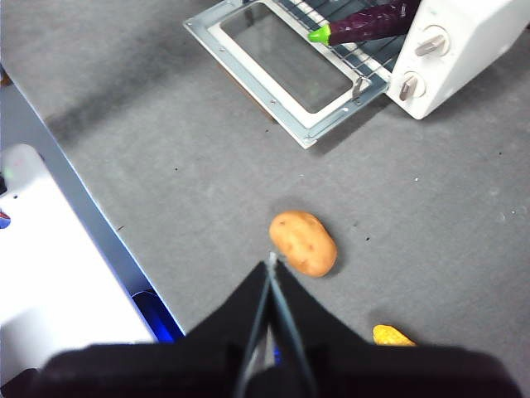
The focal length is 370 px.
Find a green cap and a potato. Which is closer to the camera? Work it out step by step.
Green cap: pixel (320, 35), depth ≈ 50.1 cm
Potato: pixel (296, 232), depth ≈ 44.2 cm
Comparison: 44.2 < 50.1
Answer: potato
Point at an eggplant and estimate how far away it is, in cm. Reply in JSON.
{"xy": [389, 20], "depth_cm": 48.5}
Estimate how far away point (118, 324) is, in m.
0.449
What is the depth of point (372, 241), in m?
0.492
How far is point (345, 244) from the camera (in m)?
0.490
